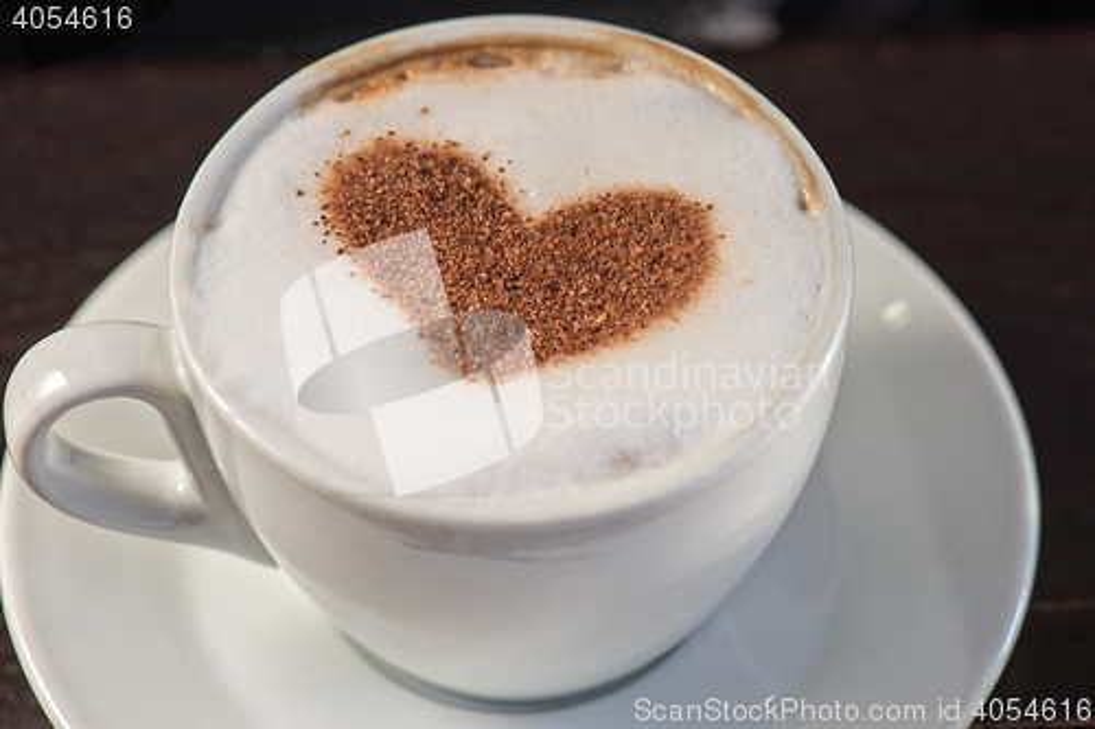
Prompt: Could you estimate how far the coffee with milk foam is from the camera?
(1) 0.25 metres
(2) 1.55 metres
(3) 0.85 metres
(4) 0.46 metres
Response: (1)

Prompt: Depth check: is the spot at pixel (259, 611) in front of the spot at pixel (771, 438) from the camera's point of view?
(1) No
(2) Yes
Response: (1)

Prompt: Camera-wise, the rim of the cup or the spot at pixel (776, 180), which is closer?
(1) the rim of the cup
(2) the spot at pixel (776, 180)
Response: (1)

